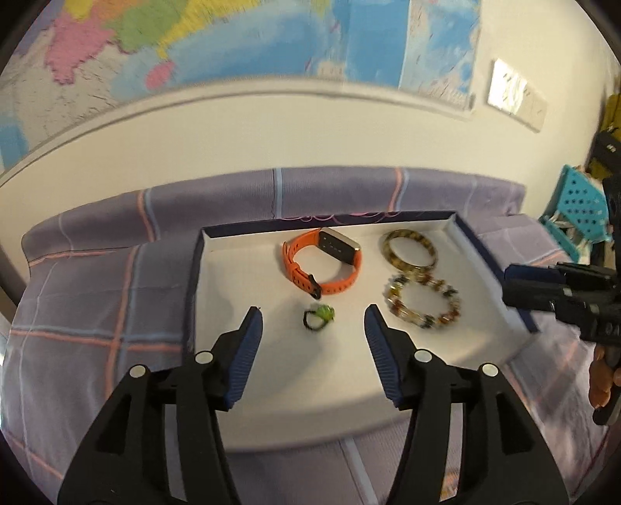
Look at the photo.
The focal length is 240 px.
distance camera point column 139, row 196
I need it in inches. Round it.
Roughly 9 inches from the viewpoint.
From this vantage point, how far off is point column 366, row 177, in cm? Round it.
Point column 366, row 177 sits about 29 centimeters away.
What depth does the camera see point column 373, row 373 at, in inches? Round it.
That's 6 inches.
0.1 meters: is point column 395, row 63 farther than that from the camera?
Yes.
